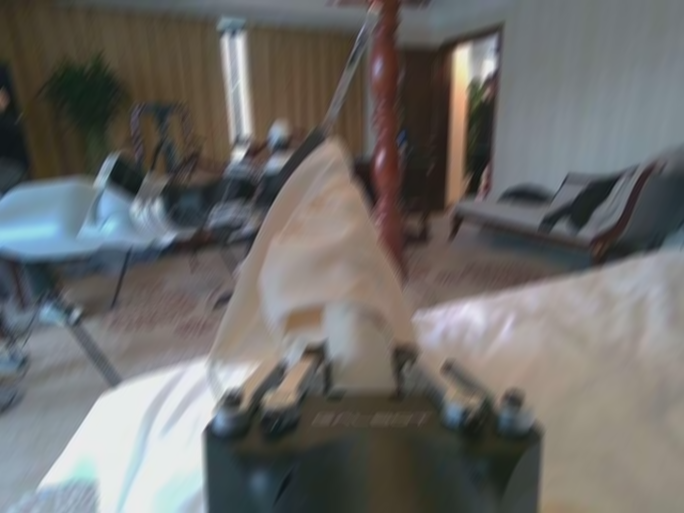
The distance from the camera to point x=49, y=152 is 14 ft.
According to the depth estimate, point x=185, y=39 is 15 ft from the camera.
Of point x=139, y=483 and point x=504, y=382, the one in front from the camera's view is point x=139, y=483.
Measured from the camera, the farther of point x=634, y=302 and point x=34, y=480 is point x=34, y=480.
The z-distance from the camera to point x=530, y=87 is 14 ft.
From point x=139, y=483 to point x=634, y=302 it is 4 ft.
